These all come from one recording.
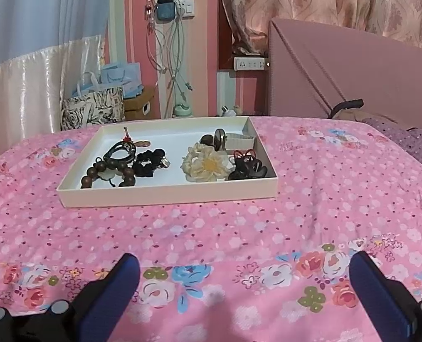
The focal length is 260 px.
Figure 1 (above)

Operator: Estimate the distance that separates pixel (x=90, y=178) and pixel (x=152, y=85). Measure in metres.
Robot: About 0.936 metres apart.
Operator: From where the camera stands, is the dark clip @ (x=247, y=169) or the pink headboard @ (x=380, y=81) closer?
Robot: The dark clip, it seems.
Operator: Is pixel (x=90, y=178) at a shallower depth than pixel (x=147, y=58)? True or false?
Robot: True
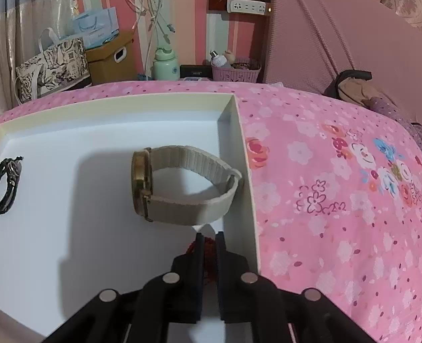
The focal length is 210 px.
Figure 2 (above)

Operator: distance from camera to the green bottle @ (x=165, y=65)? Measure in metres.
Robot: The green bottle @ (x=165, y=65) sits about 0.757 metres away.
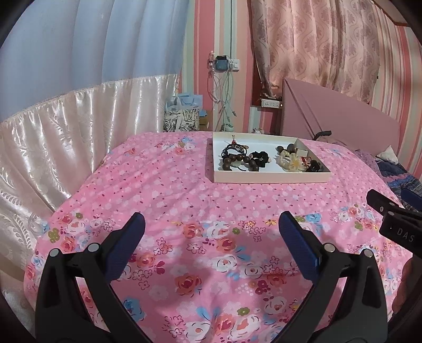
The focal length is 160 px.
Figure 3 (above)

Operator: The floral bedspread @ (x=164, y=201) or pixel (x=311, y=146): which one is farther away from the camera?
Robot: That would be pixel (x=311, y=146).
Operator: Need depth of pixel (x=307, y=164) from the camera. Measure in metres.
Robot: 0.451 metres from the camera.
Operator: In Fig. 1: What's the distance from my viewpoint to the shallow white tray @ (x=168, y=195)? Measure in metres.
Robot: The shallow white tray @ (x=168, y=195) sits about 0.351 metres away.
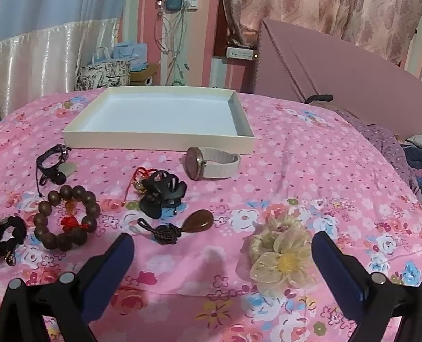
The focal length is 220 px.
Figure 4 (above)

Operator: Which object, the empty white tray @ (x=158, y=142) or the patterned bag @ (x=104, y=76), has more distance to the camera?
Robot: The patterned bag is more distant.
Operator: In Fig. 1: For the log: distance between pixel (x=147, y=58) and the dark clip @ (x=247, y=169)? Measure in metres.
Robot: I get 1.022 metres.
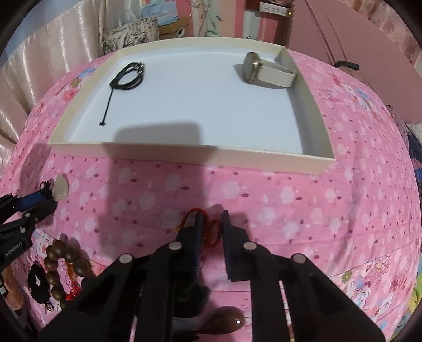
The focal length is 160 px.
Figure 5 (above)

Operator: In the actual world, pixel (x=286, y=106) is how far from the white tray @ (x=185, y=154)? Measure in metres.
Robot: Looks like 0.144 metres.
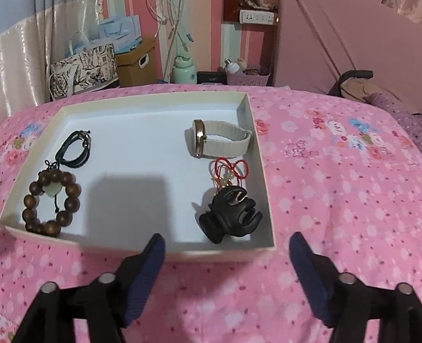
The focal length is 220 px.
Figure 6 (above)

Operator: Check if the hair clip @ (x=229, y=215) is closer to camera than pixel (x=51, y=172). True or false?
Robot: True
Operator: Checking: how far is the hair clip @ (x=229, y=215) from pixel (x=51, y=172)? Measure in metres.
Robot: Approximately 0.234 metres.
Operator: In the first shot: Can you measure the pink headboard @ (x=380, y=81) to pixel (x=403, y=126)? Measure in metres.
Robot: About 0.300 metres apart.
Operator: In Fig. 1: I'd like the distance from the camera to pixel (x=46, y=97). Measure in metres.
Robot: 0.648 metres, roughly.
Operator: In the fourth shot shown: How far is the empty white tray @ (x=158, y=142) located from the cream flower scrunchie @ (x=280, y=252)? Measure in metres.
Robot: That's roughly 0.241 metres.
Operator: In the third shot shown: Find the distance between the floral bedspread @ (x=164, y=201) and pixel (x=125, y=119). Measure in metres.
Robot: The distance is about 0.432 metres.
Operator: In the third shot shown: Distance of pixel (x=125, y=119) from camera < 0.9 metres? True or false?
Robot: True
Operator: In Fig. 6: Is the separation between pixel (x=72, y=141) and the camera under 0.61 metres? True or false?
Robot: True
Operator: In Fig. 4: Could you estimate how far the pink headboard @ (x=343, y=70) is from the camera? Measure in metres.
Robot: Roughly 1.008 metres.
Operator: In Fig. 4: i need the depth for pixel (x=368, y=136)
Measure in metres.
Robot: That's 0.810 metres.
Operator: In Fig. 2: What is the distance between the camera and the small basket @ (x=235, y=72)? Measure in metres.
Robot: Looks like 0.754 metres.
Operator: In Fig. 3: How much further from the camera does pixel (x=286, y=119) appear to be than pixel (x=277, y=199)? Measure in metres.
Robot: Something like 0.761 metres.
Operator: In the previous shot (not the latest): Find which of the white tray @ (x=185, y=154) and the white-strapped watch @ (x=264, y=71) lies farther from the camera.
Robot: The white-strapped watch is more distant.
